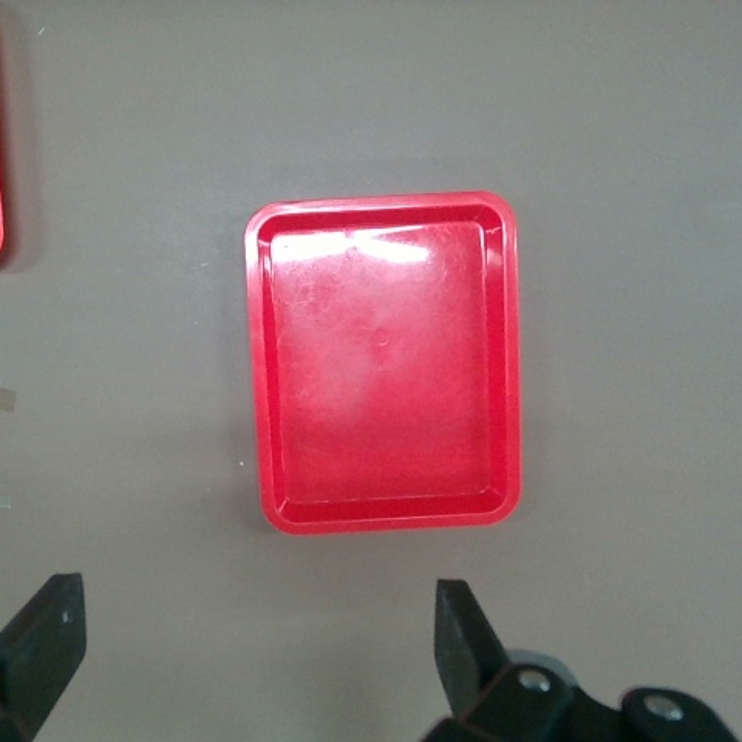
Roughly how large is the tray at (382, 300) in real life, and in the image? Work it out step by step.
Actual span: about 33.3 cm
Opposite edges: (378, 196), (395, 528)
Span in the image = sqrt((395 - 378)^2 + (528 - 196)^2) = 332 px
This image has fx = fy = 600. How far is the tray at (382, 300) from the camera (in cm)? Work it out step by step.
Distance from the camera = focal length * actual span / span in the image = 600 * 33.3 / 332 = 60.2 cm
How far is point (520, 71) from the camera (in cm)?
59.1
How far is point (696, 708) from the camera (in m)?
0.095
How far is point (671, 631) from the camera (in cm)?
65.2
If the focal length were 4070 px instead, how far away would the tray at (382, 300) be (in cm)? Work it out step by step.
Distance from the camera = focal length * actual span / span in the image = 4070 * 33.3 / 332 = 408.2 cm
